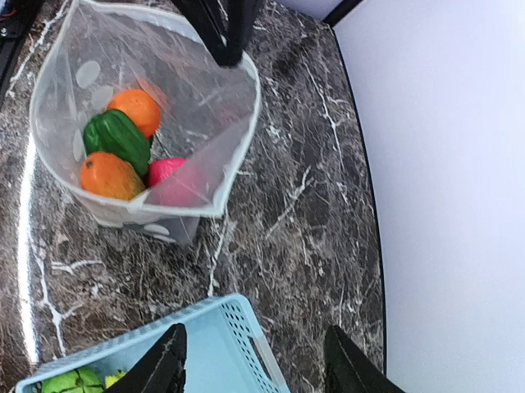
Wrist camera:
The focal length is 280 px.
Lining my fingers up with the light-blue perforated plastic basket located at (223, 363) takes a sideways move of 4.7 cm left.
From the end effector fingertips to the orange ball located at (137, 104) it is 31.1 cm.
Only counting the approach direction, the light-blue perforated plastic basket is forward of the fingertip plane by 15.6 cm.
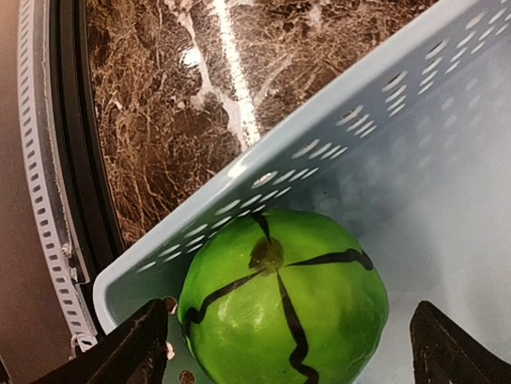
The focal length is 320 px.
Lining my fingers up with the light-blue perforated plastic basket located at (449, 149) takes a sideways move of 7.3 cm right.
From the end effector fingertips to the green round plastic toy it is 1.6 cm.
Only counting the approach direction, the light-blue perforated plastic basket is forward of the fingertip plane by 6.3 cm.
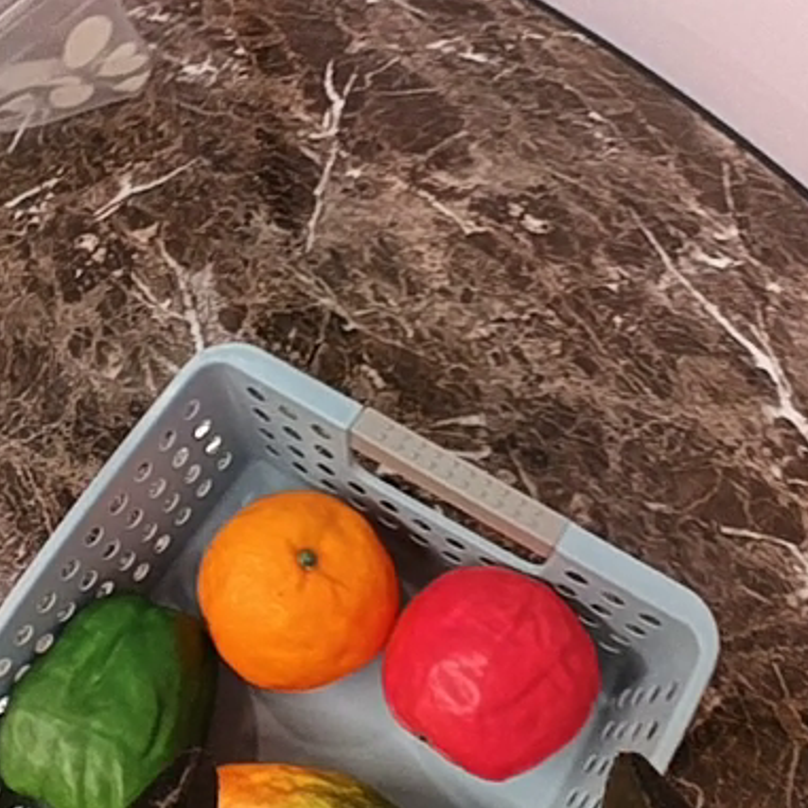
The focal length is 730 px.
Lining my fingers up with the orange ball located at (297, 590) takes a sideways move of 3.8 cm left.
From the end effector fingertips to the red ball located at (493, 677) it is 12.8 cm.
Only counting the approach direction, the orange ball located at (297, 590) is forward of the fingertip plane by 12.7 cm.
